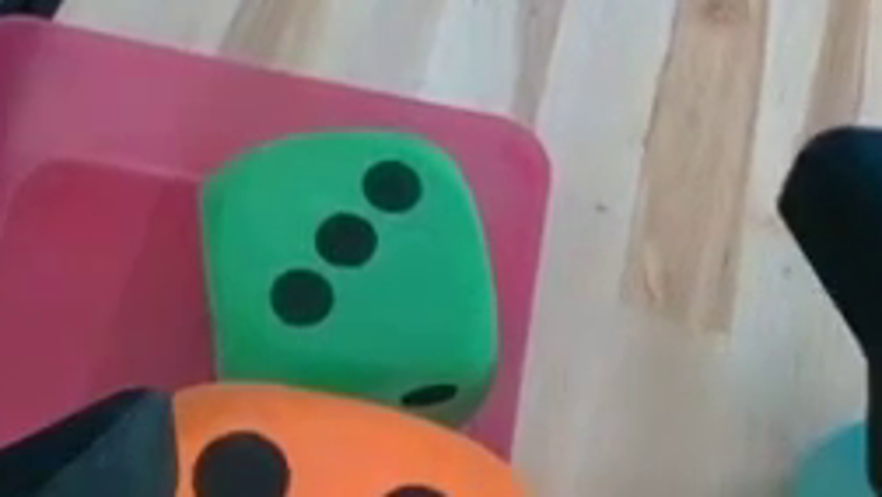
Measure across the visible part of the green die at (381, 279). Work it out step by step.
Actual size: about 7.6 cm
Edges: (210, 291), (489, 272)
Apparent size = sqrt((489 - 210)^2 + (291 - 272)^2) = 280 px
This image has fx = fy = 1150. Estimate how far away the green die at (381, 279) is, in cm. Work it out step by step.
Depth = focal length * actual size / apparent size = 1150 * 7.6 / 280 = 31.2 cm
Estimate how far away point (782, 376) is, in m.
0.413
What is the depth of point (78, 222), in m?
0.392
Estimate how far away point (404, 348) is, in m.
0.309
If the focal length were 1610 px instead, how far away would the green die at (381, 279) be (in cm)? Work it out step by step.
Depth = focal length * actual size / apparent size = 1610 * 7.6 / 280 = 43.7 cm
